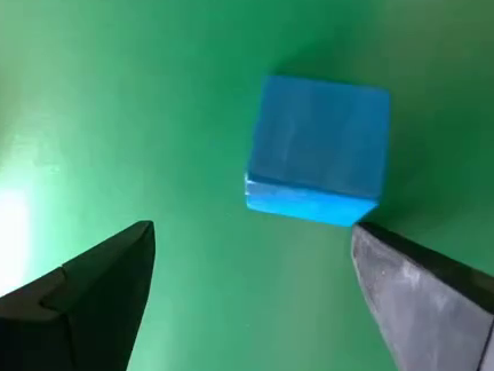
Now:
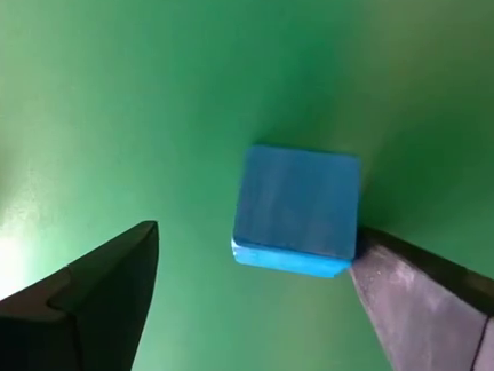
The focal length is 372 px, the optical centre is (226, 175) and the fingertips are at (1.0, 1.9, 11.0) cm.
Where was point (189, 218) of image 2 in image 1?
[201, 153]
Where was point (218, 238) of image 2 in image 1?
[229, 178]
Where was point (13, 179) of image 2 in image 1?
[12, 112]
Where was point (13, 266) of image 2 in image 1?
[15, 210]
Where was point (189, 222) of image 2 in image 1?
[198, 161]
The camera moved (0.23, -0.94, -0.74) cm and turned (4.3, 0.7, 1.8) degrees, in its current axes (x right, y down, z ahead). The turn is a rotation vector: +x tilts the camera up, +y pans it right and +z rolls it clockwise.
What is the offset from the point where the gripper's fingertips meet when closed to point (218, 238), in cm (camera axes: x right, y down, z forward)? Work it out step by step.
Same point in image 1: (229, 178)
Lens distortion: small
Corrected for the turn = (229, 178) rotated by (-4.3, -0.7, -1.8) degrees = (225, 206)
Shift in y = 206 - 238 = -32 px
Pixels from centre = 206 - 175 = 31 px
Depth = (focal length * move down - pixels from centre * move ahead) / shift = (372 * (-0.94) - 31 * (-0.74)) / (-32) = (-349.68 - (-22.94)) / (-32) = -326.74 / (-32) = 10.2 cm
Right of the camera = (x - centre x) * depth / focal length = (218 - 226) * 10.2 / 372 = -0.2 cm
Down from the camera = (y - centre y) * depth / focal length = (238 - 175) * 10.2 / 372 = 1.7 cm
From the fingertips = (right, down, depth) - fingertips = (-0.2, 1.7, 10.2) - (1.0, 1.9, 11.0) = (-1.2, -0.2, -0.8) cm
Would closing now pinch that exact spot? yes
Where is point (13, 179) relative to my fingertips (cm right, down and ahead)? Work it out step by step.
Same point in image 1: (12, 112)
Lens distortion: small
Corrected for the turn = (12, 112) rotated by (-4.3, -0.7, -1.8) degrees = (6, 147)
Shift in y = 147 - 179 = -32 px
Pixels from centre = 147 - 175 = -28 px
Depth = (focal length * move down - pixels from centre * move ahead) / shift = (372 * (-0.94) - (-28) * (-0.74)) / (-32) = (-349.68 - 20.72) / (-32) = -370.4 / (-32) = 11.6 cm
Right of the camera = (x - centre x) * depth / focal length = (13 - 226) * 11.6 / 372 = -6.6 cm
Down from the camera = (y - centre y) * depth / focal length = (179 - 175) * 11.6 / 372 = 0.1 cm
From the fingertips = (right, down, depth) - fingertips = (-6.6, 0.1, 11.6) - (1.0, 1.9, 11.0) = (-7.6, -1.8, 0.6) cm
Would closing now pinch that exact spot? no
